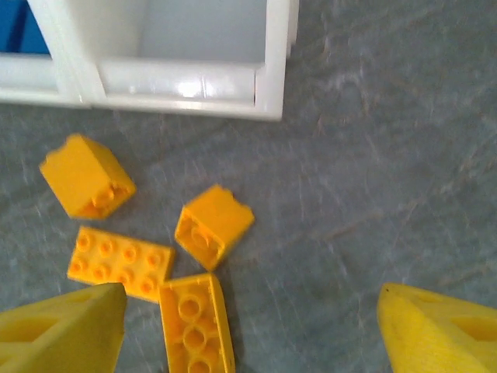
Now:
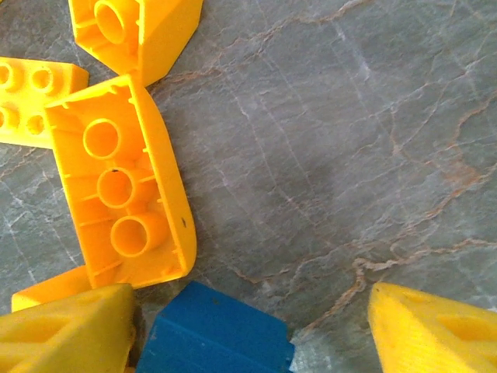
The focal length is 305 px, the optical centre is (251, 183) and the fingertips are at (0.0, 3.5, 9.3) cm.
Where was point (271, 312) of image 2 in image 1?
out of view
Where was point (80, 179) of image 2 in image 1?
[173, 331]
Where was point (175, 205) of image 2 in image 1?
[227, 351]
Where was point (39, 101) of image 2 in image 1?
[148, 271]
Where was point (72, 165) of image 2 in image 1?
[170, 322]
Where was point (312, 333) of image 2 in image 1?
out of view
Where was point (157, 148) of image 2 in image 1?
[221, 317]
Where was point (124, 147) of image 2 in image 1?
[202, 314]
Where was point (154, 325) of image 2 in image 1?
out of view
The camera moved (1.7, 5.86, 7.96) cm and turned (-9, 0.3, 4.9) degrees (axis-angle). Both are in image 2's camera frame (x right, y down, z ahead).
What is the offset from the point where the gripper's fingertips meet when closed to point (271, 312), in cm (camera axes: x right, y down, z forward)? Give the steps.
In image 1: out of view, so can't triangulate
Depth by eye ≈ 10.9 cm
Right of the camera = (x - centre x) × depth / focal length = (271 - 251) × 10.9 / 305 = 0.7 cm
Down from the camera = (y - centre y) × depth / focal length = (312 - 183) × 10.9 / 305 = 4.6 cm
From the fingertips = (right, down, depth) - fingertips = (0.7, 4.6, 10.9) - (0.0, 3.5, 9.3) = (0.7, 1.1, 1.6) cm
Would closing now pinch that exact spot? maybe
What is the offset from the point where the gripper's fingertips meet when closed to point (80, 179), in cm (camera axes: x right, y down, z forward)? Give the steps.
In image 1: (173, 331)
Lens distortion: small
Corrected for the turn = (173, 331) rotated by (9, -0.3, -4.9) degrees = (186, 281)
Parallax in x = 186 - 80 = 106 px
Pixels from centre = 186 - 251 = -65 px
Depth = (focal length × move right - pixels from centre × move ahead) / parallax = (305 × 1.7 - (-65) × 7.96) / 106 = (518.5 - (-517.4)) / 106 = 1035.9 / 106 = 9.8 cm
Right of the camera = (x - centre x) × depth / focal length = (80 - 251) × 9.8 / 305 = -5.5 cm
Down from the camera = (y - centre y) × depth / focal length = (179 - 183) × 9.8 / 305 = -0.1 cm
From the fingertips = (right, down, depth) - fingertips = (-5.5, -0.1, 9.8) - (0.0, 3.5, 9.3) = (-5.5, -3.6, 0.5) cm
Would closing now pinch that exact spot? no
